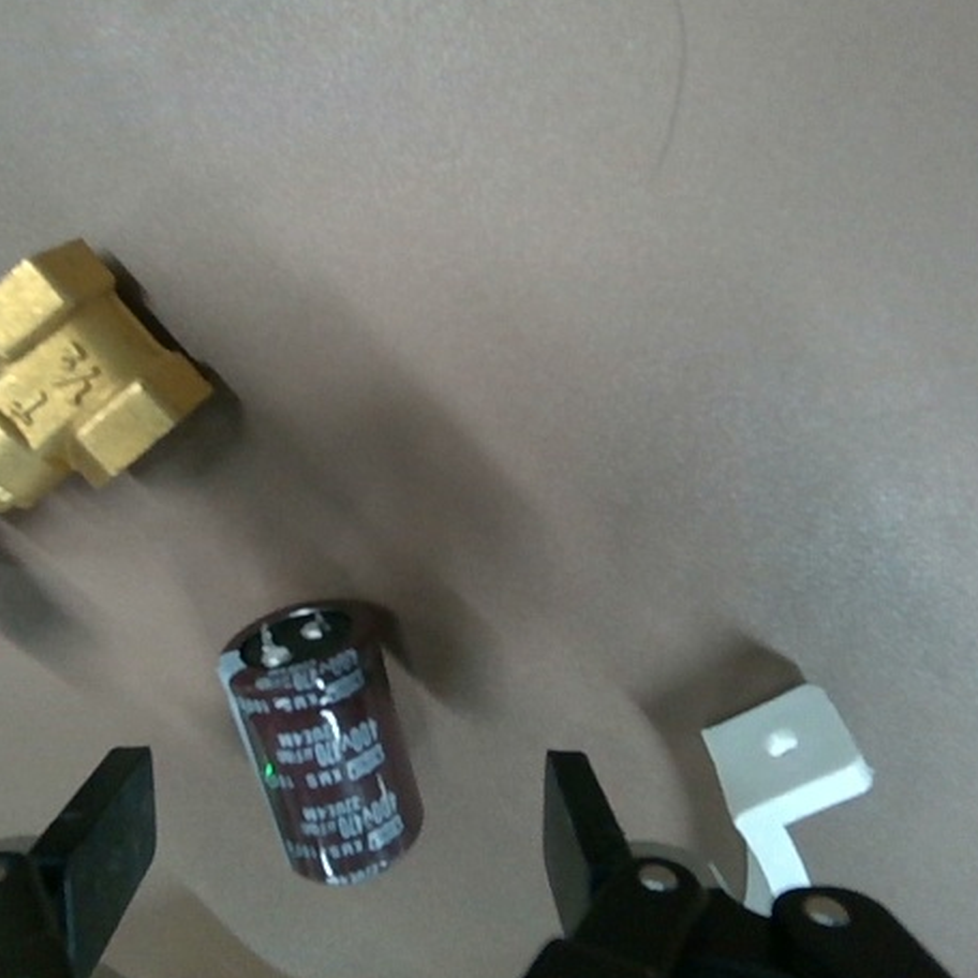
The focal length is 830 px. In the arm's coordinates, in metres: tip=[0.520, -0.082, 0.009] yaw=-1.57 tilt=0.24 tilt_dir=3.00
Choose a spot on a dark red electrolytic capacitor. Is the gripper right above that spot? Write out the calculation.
Dark red electrolytic capacitor: at (324, 747)
Spot straight below the gripper: (347, 810)
Offset right in the image ~ -0.002 m
Offset up in the image ~ 0.023 m
Image right, in the arm's axes = (cos(yaw), sin(yaw)) = (cos(-1.57), sin(-1.57)) = (0.001, -1.000)
Image up, in the arm's axes = (-sin(yaw), cos(yaw)) = (1.000, 0.001)
Move = offset right * image right + offset up * image up = -0.002 * (0.001, -1.000) + 0.023 * (1.000, 0.001) = (0.023, 0.002) m
Target = tip + move = (0.520, -0.082) + (0.023, 0.002) = (0.543, -0.080) m
Length of the move = sqrt(0.023**2 + 0.002**2) = 0.023 m
Lined up (within 0.02 m)? 0.023 >= 0.02, so no
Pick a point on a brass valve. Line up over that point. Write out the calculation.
Brass valve: at (73, 391)
Spot straight below the gripper: (347, 810)
Offset right in the image ~ -0.039 m
Offset up in the image ~ 0.086 m
Image right, in the arm's axes = (cos(yaw), sin(yaw)) = (cos(-1.57), sin(-1.57)) = (0.001, -1.000)
Image up, in the arm's axes = (-sin(yaw), cos(yaw)) = (1.000, 0.001)
Move = offset right * image right + offset up * image up = -0.039 * (0.001, -1.000) + 0.086 * (1.000, 0.001) = (0.086, 0.039) m
Target = tip + move = (0.520, -0.082) + (0.086, 0.039) = (0.606, -0.043) m
Length of the move = sqrt(0.086**2 + 0.039**2) = 0.094 m
Lined up already (within 0.02 m)? 0.094 >= 0.02, so no
